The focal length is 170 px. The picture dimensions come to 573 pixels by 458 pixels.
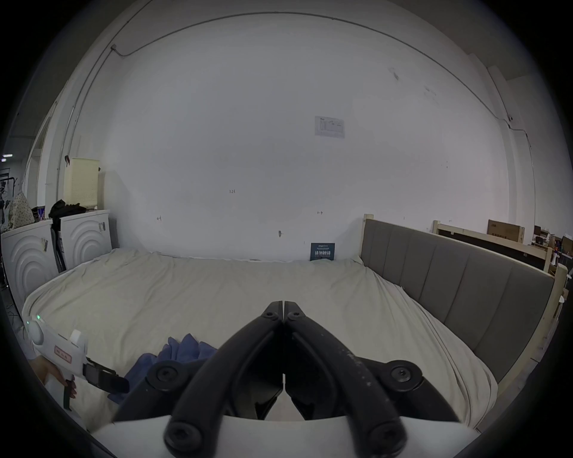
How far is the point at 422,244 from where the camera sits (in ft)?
1.750

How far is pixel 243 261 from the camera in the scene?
1089mm

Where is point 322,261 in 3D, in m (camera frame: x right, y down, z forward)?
(0.246, 0.219, 1.126)

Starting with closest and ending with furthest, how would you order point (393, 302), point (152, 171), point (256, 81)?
point (393, 302) → point (256, 81) → point (152, 171)

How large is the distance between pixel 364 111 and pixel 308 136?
549 millimetres

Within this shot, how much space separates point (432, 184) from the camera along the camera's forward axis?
3.770 ft

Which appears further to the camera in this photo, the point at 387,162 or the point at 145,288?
the point at 387,162

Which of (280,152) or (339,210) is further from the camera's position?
(339,210)

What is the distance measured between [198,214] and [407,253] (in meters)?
1.295

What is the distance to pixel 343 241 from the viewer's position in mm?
1198

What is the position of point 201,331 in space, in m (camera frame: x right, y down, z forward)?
(-0.262, 0.313, 0.419)

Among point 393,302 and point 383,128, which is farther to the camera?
point 383,128

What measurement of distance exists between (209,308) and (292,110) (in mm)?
1299

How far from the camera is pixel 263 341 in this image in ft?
0.220

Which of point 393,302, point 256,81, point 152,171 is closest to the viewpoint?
point 393,302

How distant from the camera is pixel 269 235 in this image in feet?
3.839

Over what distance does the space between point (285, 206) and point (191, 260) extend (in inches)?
28.98

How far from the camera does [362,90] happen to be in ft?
3.297

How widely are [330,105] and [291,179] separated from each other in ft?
2.207

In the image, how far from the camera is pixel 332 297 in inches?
25.66

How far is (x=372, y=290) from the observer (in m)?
0.666

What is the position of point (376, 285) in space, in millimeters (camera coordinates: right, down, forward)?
(422, 264, 701)

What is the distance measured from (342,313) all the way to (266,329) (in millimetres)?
567
